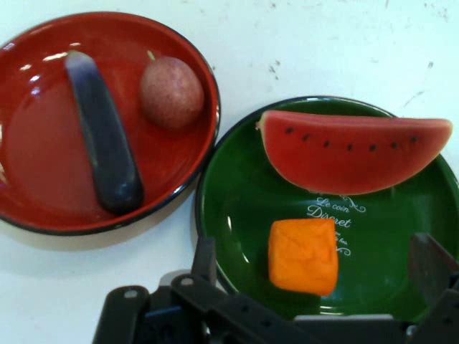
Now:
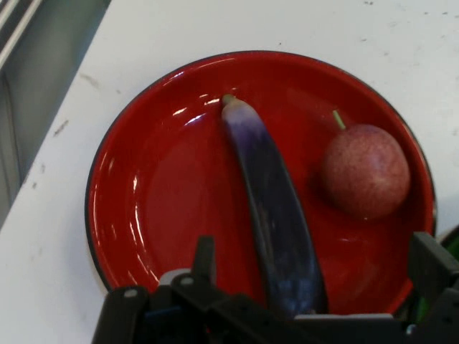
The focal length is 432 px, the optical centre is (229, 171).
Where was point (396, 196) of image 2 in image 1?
[188, 104]
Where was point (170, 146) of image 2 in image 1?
[24, 94]
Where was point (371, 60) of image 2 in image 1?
[190, 17]
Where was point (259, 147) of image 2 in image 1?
[89, 82]
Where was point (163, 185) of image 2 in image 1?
[19, 125]
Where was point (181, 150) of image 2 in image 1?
[34, 96]
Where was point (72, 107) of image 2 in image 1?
out of view
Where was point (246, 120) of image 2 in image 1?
[81, 64]
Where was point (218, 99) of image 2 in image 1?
[64, 55]
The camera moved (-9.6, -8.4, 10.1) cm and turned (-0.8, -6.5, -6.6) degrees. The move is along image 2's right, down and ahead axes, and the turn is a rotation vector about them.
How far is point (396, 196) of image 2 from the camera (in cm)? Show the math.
Match in image 1: (188, 104)
Lens distortion: small
With the camera's turn undone = (188, 104) rotated by (0.8, 6.5, 6.6) degrees = (245, 97)
Shift in x = 245 − 396 = -151 px
Pixels from centre = 245 − 229 = 16 px
Depth = (focal length × move right − pixels from centre × move ahead) / shift = (432 × (-9.6) − 16 × 10.1) / (-151) = (-4147.2 − 161.6) / (-151) = -4308.8 / (-151) = 28.5 cm
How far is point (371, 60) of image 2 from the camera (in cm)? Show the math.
Match in image 1: (190, 17)
Lens distortion: small
With the camera's turn undone = (190, 17) rotated by (0.8, 6.5, 6.6) degrees = (257, 10)
Shift in x = 257 − 371 = -114 px
Pixels from centre = 257 − 229 = 28 px
Depth = (focal length × move right − pixels from centre × move ahead) / shift = (432 × (-9.6) − 28 × 10.1) / (-114) = (-4147.2 − 282.8) / (-114) = -4430 / (-114) = 38.9 cm
